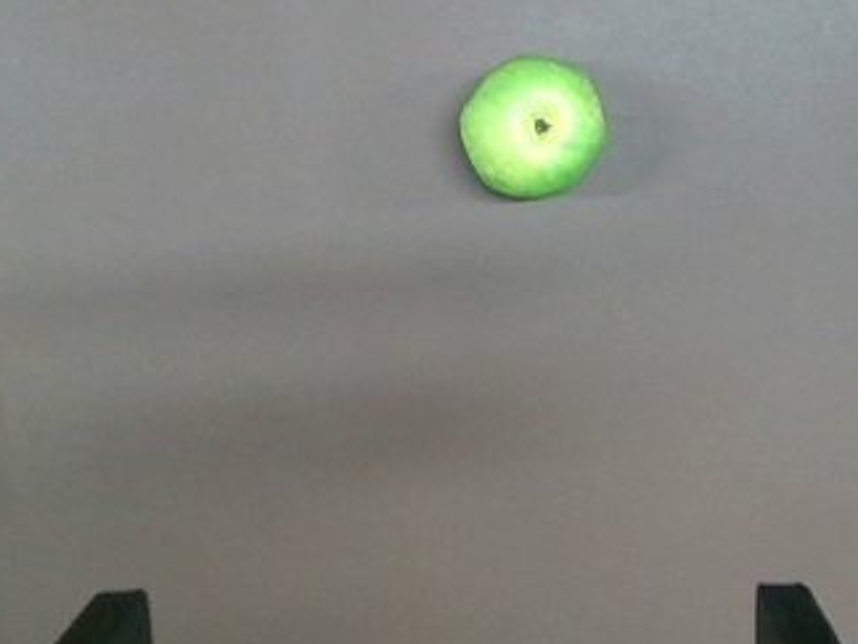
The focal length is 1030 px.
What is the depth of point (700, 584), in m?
0.625
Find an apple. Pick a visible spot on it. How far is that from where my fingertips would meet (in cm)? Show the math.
Where the fingertips would meet: at (455, 605), depth ≈ 16.4 cm
Apple: at (530, 123), depth ≈ 53.2 cm
Forward = object depth - fingertip depth = 53.2 - 16.4 = 36.8 cm
Right of the fingertips ≈ 1.5 cm
Down from the fingertips ≈ -11.6 cm
Distance = sqrt(forward^2 + right^2 + down^2) = sqrt(36.8^2 + 1.5^2 + (-11.6)^2) = 38.6 cm
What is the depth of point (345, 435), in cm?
62.1
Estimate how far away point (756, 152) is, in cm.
59.3
